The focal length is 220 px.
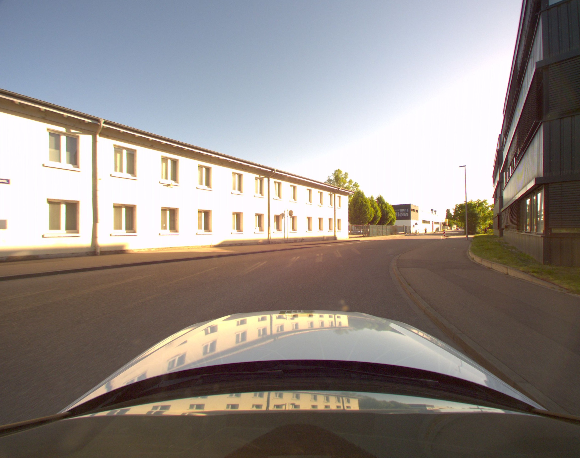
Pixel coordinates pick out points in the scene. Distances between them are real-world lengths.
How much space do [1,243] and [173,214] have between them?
20.9ft

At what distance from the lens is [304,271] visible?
7920 mm

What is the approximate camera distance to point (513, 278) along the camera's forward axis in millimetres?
6130

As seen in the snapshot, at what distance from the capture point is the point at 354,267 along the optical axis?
884 centimetres

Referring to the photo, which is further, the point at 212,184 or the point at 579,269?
the point at 212,184

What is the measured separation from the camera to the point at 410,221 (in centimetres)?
5969

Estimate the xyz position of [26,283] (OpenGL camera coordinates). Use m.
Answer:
(-7.00, -1.45, -5.68)

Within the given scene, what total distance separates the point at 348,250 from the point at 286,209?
7.96 metres

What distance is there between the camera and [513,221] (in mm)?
12645

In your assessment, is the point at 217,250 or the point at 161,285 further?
the point at 217,250

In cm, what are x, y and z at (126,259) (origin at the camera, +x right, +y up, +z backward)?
(-728, -136, -943)

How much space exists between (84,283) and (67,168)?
7514mm

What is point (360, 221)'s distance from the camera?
36.0 metres

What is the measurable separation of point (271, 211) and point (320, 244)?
587 cm

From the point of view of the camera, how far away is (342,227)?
29.4 m

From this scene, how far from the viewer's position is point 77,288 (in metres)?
5.36

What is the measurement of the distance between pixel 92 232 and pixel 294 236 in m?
15.1

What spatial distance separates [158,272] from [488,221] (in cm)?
7157

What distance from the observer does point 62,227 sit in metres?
9.95

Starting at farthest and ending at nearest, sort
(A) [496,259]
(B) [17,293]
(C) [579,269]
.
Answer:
(A) [496,259]
(C) [579,269]
(B) [17,293]

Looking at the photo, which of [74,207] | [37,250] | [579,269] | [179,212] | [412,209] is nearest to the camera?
[579,269]

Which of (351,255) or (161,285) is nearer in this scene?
(161,285)

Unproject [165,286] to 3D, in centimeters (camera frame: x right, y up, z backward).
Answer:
(-337, -151, -567)
